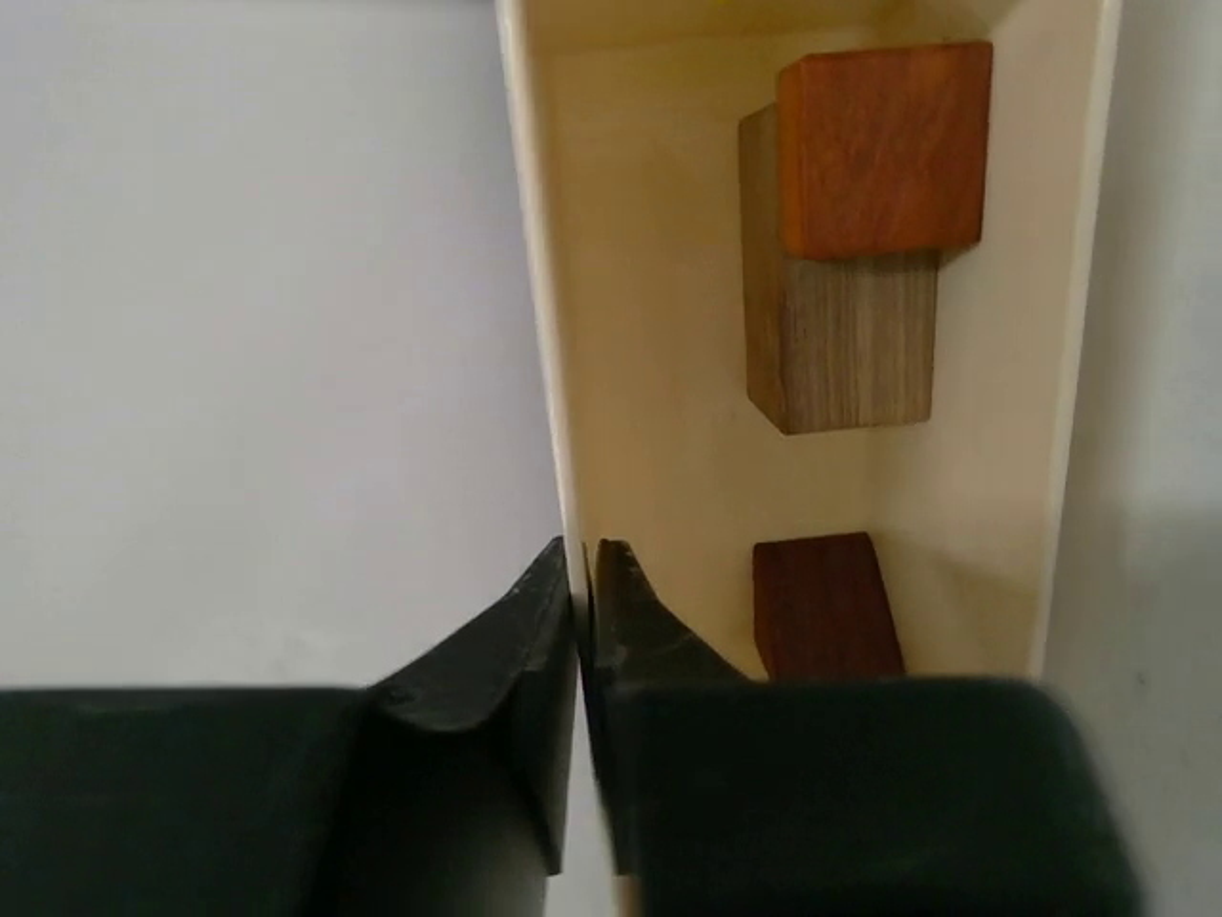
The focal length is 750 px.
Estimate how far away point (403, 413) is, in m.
0.502
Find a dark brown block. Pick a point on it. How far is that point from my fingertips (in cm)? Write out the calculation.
Where the fingertips would meet: at (587, 550), depth ~ 14.9 cm
Dark brown block: at (825, 625), depth ~ 17.8 cm
Ahead = object depth - fingertip depth = 17.8 - 14.9 = 2.9 cm
Right of the fingertips ~ 5.6 cm
Down from the fingertips ~ 2.1 cm
Distance = sqrt(ahead**2 + right**2 + down**2) = sqrt(2.9**2 + 5.6**2 + 2.1**2) = 6.6 cm
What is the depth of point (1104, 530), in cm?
12.2
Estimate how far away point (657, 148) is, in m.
0.160
